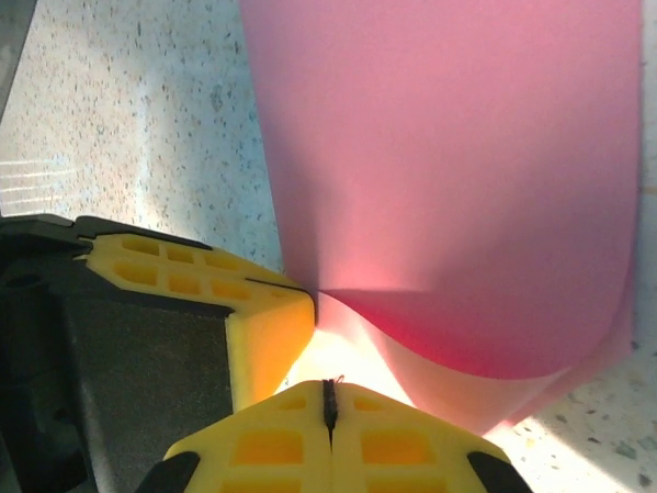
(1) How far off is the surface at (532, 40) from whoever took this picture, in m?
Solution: 0.077m
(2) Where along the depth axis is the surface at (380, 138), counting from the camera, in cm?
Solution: 10.5cm
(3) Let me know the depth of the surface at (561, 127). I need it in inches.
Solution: 3.0in
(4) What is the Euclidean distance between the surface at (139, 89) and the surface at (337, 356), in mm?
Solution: 147mm
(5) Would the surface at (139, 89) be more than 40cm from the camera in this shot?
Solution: no
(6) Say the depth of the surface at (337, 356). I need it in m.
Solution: 0.132m
